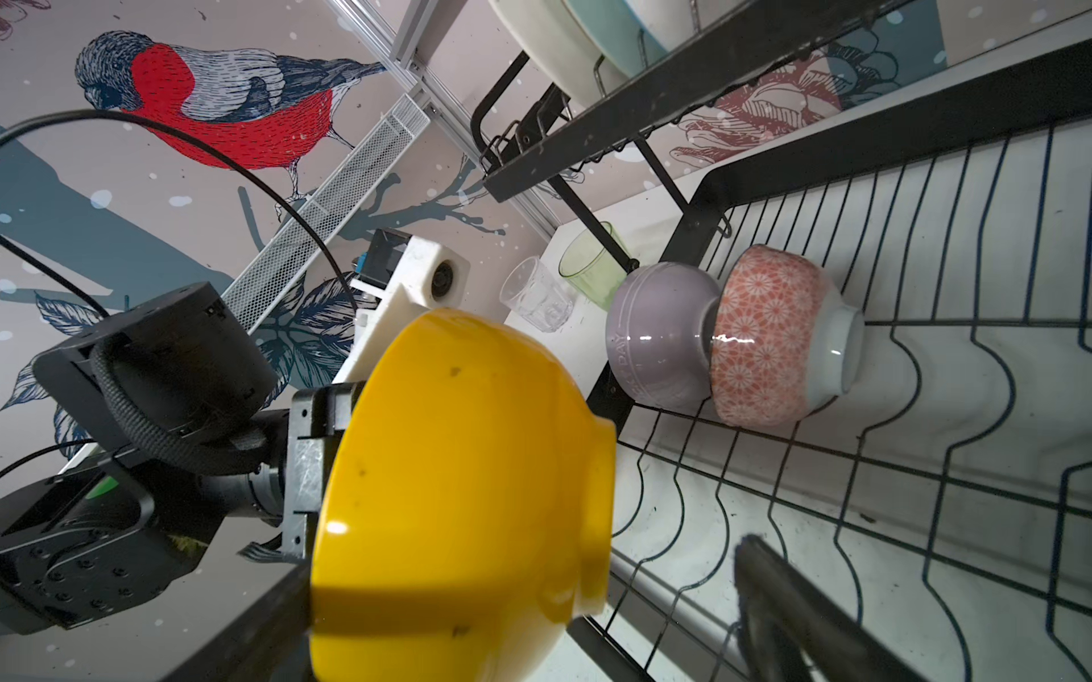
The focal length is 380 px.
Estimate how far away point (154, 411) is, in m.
0.165
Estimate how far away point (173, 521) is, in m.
0.190
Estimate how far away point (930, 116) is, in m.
0.274
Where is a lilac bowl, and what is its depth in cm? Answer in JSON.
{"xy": [655, 336], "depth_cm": 27.0}
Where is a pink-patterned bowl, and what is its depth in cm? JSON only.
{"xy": [762, 336], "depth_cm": 20.9}
